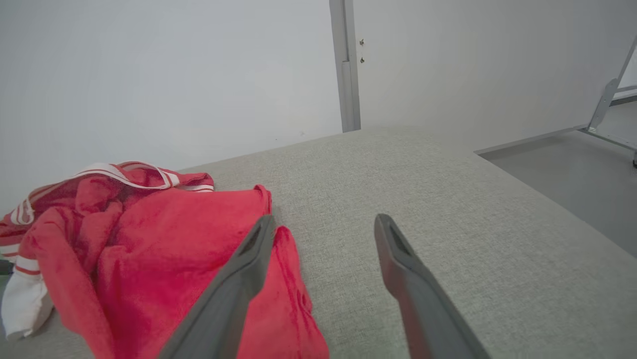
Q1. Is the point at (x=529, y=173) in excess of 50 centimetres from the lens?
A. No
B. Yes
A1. B.

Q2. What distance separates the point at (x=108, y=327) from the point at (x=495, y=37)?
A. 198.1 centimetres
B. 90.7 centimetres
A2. B.

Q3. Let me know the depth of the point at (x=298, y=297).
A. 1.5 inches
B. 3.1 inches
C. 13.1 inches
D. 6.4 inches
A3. D.

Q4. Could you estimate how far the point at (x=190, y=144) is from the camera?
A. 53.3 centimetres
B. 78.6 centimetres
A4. A.

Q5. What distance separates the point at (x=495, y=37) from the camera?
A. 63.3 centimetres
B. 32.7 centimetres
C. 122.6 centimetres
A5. A.

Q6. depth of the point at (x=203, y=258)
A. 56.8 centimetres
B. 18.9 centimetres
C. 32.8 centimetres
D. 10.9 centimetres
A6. B.

